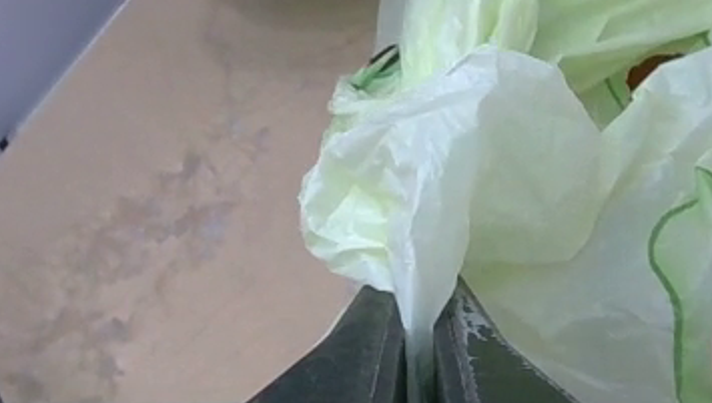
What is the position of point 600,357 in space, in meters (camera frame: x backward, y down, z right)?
(-0.145, 0.026, 0.041)

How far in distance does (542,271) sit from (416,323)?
0.038 meters

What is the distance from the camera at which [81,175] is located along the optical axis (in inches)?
22.12

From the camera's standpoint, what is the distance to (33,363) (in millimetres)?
504

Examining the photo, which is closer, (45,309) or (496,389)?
(496,389)

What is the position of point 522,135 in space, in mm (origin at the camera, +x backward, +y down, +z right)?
(-139, -11, 27)

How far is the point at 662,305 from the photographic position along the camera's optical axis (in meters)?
0.147

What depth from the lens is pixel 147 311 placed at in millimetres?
468

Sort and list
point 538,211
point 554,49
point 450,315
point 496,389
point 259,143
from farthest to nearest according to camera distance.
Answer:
point 259,143
point 554,49
point 538,211
point 450,315
point 496,389

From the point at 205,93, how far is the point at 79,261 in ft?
0.398

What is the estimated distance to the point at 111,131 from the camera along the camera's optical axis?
1.857 ft

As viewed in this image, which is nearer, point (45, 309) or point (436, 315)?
point (436, 315)

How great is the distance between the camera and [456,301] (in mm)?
120

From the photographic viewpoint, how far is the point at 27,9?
0.667 metres

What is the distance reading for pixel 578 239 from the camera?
0.484 feet

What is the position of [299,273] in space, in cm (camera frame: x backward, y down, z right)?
(-41.7, 3.3, -2.5)

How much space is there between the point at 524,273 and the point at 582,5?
6.5cm

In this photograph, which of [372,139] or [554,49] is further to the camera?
[554,49]

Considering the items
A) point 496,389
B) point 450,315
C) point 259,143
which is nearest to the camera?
point 496,389

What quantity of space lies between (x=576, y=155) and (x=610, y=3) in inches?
1.92

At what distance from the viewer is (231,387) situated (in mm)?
411

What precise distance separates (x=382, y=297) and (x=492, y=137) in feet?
0.101

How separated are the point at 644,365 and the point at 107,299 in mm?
392
